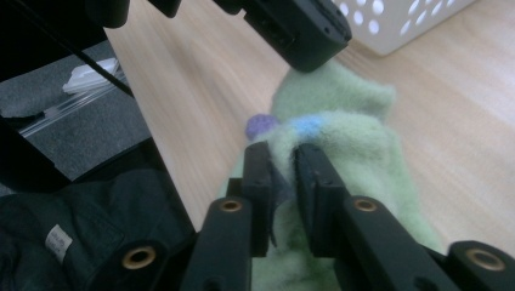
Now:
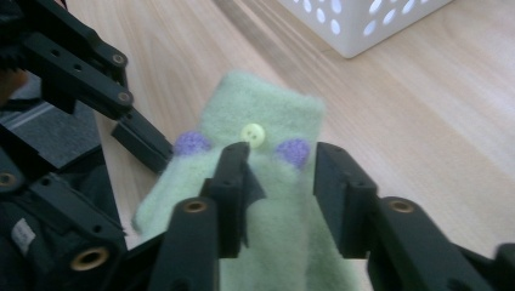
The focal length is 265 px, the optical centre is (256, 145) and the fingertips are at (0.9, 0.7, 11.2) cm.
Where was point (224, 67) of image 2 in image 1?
[265, 67]
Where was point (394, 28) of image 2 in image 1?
[423, 28]
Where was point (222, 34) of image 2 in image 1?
[260, 38]
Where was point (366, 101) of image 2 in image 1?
[405, 92]
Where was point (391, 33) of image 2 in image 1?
[420, 33]
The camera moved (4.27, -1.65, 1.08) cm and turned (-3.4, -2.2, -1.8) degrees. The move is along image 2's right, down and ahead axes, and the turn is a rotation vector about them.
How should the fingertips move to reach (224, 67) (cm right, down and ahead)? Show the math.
In image 1: (265, 67)
Lens distortion: small
Without the rotation = (265, 67) rotated by (3.4, 2.2, 1.8) degrees = (278, 50)
Shift in x = 278 − 224 = 54 px
Pixels from centre = 278 − 256 = 22 px
Depth = (focal length × move right − pixels from centre × move ahead) / shift = (265 × 4.27 − 22 × 1.08) / 54 = (1131.55 − 23.76) / 54 = 1107.79 / 54 = 20.5 cm
Right of the camera = (x − centre x) × depth / focal length = (224 − 256) × 20.5 / 265 = -2.5 cm
Down from the camera = (y − centre y) × depth / focal length = (67 − 145) × 20.5 / 265 = -6.0 cm
From the fingertips = (right, down, depth) − fingertips = (-2.5, -6.0, 20.5) − (0.9, 0.7, 11.2) = (-3.4, -6.7, 9.3) cm
Would the fingertips close on that exact spot? no
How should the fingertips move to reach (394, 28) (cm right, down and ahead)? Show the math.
In image 1: (423, 28)
Lens distortion: small
Without the rotation = (423, 28) rotated by (3.4, 2.2, 1.8) degrees = (447, 11)
Shift in x = 447 − 394 = 53 px
Pixels from centre = 447 − 256 = 191 px
Depth = (focal length × move right − pixels from centre × move ahead) / shift = (265 × 4.27 − 191 × 1.08) / 53 = (1131.55 − 206.28) / 53 = 925.27 / 53 = 17.5 cm
Right of the camera = (x − centre x) × depth / focal length = (394 − 256) × 17.5 / 265 = 9.1 cm
Down from the camera = (y − centre y) × depth / focal length = (28 − 145) × 17.5 / 265 = -7.7 cm
From the fingertips = (right, down, depth) − fingertips = (9.1, -7.7, 17.5) − (0.9, 0.7, 11.2) = (8.2, -8.4, 6.3) cm
Would the fingertips close on that exact spot? no
